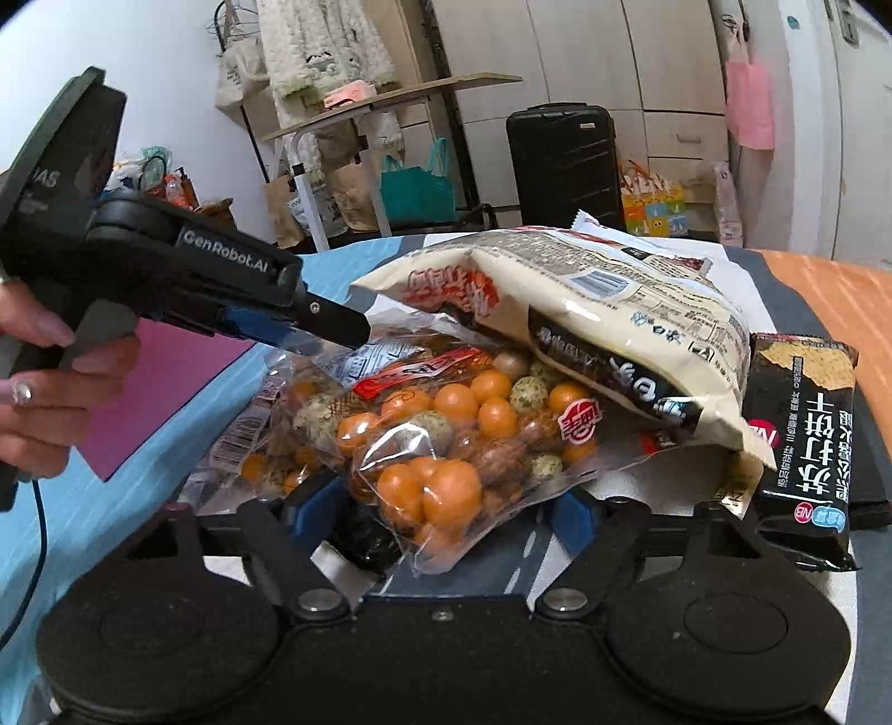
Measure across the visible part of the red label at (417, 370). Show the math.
Real size ≈ 5.1 cm
Edge pixels: (355, 392), (478, 349)
Apparent size = sqrt((478 - 355)^2 + (392 - 349)^2) = 130 px
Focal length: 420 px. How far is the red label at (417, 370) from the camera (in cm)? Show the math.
Distance from the camera = focal length * real size / apparent size = 420 * 5.1 / 130 = 16.5 cm
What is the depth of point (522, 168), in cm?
126.9
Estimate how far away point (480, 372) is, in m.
0.154
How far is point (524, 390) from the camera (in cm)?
14.3
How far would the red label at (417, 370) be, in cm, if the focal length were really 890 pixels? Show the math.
Distance from the camera = focal length * real size / apparent size = 890 * 5.1 / 130 = 34.9 cm
